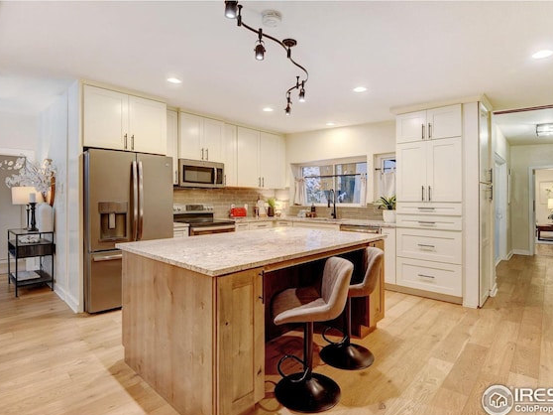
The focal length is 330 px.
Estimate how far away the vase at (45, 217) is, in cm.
416.4
